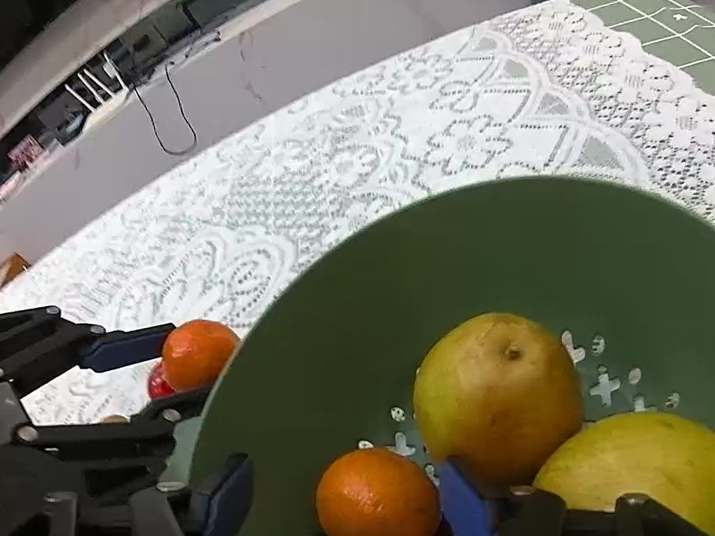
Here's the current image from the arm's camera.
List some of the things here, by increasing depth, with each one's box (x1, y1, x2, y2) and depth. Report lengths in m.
- yellow pear: [413, 313, 581, 486], 0.154 m
- red fruit: [147, 362, 175, 400], 0.298 m

